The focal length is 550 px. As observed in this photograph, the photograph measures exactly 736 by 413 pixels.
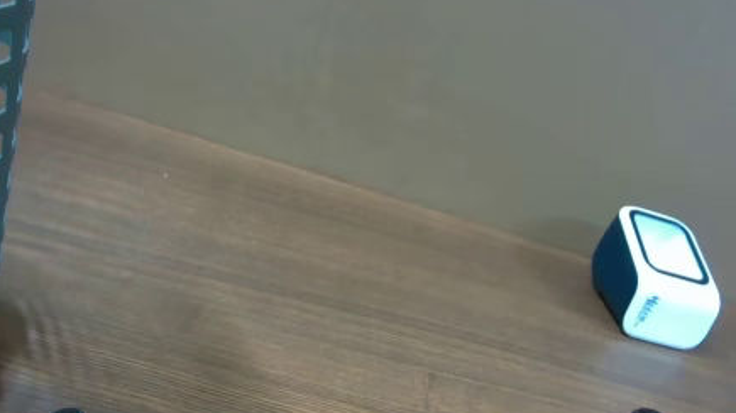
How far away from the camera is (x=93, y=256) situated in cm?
38.9

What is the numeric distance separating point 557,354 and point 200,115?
0.442 metres

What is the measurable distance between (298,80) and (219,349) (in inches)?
13.18

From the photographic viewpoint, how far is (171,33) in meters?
0.580

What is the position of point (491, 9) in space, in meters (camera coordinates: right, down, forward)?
(0.121, -0.192, 0.551)

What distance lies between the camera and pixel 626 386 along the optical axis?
1.454ft

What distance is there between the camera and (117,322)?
0.339m

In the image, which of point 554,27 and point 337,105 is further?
point 337,105

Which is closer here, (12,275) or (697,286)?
(12,275)

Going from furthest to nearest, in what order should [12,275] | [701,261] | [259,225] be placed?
[701,261] > [259,225] > [12,275]

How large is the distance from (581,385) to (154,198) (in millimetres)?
389

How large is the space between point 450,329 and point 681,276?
241 mm

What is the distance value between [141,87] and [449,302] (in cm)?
40.5

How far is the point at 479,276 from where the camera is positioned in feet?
1.756

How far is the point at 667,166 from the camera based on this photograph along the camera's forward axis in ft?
1.999

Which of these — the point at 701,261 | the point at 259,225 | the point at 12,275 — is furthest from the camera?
the point at 701,261

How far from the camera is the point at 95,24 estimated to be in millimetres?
580

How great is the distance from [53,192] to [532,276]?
45.3cm

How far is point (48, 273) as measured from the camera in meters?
0.359

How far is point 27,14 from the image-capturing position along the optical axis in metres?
0.238

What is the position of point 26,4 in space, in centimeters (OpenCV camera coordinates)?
(-14.3, -8.5, 23.3)

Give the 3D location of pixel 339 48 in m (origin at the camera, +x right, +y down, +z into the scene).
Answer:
(-0.030, -0.162, 0.577)

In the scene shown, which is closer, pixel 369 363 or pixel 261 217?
pixel 369 363
